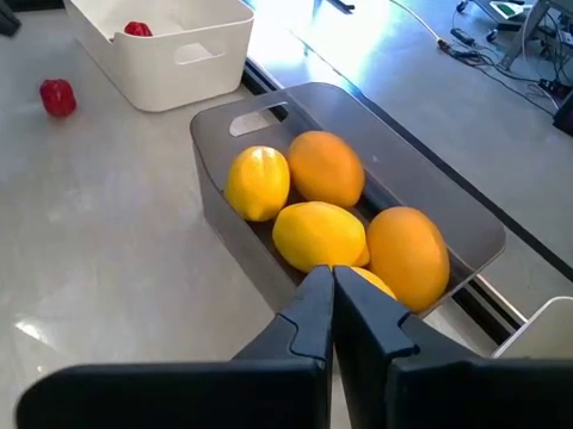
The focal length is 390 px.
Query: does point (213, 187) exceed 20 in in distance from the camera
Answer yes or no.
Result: no
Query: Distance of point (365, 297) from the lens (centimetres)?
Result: 8.2 cm from the camera.
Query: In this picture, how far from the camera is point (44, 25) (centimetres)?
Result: It's about 46.1 cm away.
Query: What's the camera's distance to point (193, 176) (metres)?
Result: Point (193, 176) sits about 0.341 m away.
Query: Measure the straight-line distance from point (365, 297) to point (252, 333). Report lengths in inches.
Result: It comes to 7.5 in.
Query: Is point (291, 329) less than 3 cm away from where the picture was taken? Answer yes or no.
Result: no
